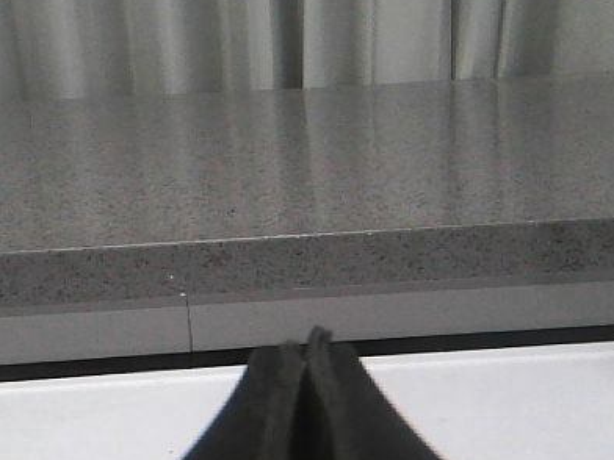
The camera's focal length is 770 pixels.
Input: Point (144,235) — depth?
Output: 53.4 centimeters
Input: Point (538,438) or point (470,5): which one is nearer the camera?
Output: point (538,438)
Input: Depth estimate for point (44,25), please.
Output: 111.3 centimeters
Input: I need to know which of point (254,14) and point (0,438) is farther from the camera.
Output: point (254,14)
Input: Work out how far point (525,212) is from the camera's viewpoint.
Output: 53.8 centimeters
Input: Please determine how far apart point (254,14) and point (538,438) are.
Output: 81.3 centimeters
